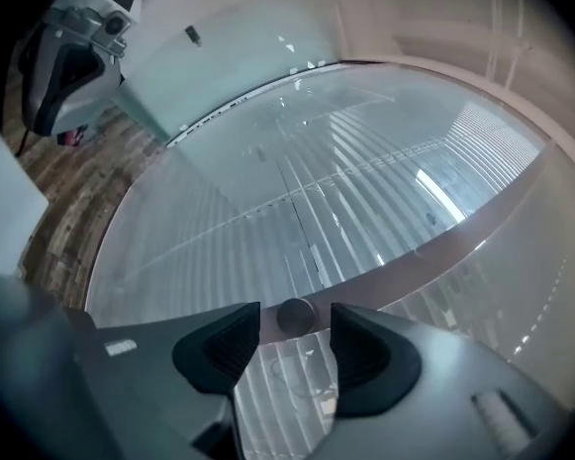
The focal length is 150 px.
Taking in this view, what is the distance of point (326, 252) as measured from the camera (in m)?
0.16

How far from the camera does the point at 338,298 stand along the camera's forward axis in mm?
108

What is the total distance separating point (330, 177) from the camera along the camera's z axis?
0.21m

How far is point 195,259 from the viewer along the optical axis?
0.743ft

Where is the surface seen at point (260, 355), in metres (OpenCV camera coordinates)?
(-0.030, 0.135, 0.133)

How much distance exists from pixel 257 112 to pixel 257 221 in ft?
1.72

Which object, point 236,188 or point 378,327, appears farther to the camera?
point 236,188

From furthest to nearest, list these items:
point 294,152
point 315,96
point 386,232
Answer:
point 315,96
point 294,152
point 386,232

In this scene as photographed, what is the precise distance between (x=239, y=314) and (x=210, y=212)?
250 mm

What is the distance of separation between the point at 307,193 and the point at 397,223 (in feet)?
0.41

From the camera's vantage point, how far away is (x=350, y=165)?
21.1cm

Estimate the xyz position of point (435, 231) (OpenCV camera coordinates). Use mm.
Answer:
(167, 2, 126)

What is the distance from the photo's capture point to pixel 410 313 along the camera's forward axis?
10.7cm

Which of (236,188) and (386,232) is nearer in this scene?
(386,232)

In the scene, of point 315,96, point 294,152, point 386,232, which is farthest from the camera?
point 315,96

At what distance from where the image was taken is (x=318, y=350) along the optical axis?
120mm

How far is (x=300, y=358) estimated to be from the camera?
0.397ft

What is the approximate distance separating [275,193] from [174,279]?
0.23m

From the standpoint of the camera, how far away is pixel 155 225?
1.108ft

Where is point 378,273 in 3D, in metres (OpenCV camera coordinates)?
(0.074, 0.036, 0.108)

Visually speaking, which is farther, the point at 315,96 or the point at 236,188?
the point at 315,96

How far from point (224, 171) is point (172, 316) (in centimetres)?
31.3

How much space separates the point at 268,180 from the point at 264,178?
0.01m
